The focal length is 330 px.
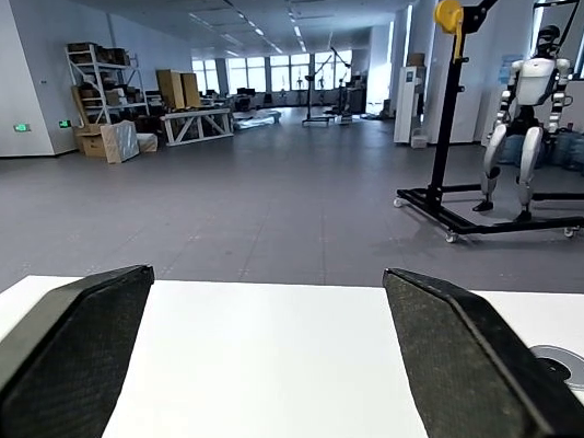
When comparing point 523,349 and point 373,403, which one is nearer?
point 523,349

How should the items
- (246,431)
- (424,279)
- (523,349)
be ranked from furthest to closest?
(246,431) > (424,279) > (523,349)

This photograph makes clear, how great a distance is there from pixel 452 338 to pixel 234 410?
10.77 inches

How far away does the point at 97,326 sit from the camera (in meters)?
0.07

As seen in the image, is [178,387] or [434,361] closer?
[434,361]

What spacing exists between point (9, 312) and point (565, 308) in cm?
70.4

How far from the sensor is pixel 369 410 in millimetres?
281

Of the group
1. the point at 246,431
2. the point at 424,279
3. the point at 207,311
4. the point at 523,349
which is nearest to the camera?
the point at 523,349

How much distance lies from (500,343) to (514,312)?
1.396ft

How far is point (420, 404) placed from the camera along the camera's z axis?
0.07m

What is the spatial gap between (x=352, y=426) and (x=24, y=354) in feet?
0.92

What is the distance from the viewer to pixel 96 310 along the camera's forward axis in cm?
6.8

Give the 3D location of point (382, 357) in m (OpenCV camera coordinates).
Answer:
(0.094, 0.144, 0.339)

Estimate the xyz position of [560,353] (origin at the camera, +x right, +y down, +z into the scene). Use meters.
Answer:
(0.273, 0.137, 0.341)

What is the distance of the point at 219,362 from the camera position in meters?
0.33

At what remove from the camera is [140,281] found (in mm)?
89

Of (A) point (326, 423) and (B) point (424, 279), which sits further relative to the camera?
(A) point (326, 423)

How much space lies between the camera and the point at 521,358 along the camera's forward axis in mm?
55

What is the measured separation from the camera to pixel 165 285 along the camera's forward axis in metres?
0.47

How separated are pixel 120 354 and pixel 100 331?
1.2 centimetres

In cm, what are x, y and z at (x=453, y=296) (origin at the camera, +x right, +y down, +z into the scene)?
(3.3, 1.6, 7.0)

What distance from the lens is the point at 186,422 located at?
0.27m

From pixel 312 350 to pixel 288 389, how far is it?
0.183 ft
